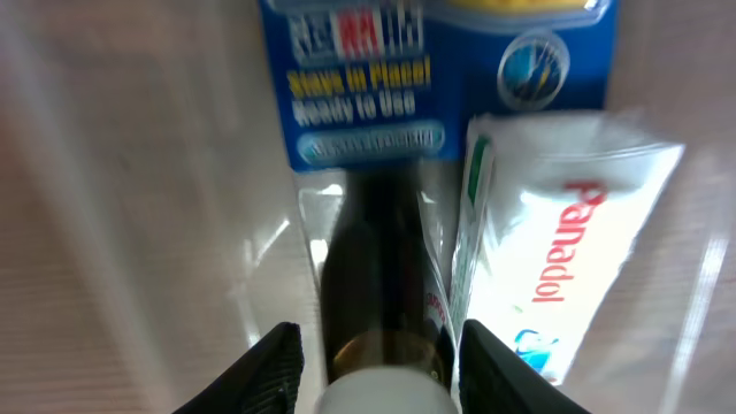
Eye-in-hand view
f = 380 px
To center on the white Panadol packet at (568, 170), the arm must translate right.
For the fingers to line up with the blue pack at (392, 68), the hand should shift 7 mm to the right.
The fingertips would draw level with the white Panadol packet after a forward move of 17 mm.
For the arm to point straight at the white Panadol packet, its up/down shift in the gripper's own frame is 39 mm up.
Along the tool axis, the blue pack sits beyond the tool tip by 45 mm.
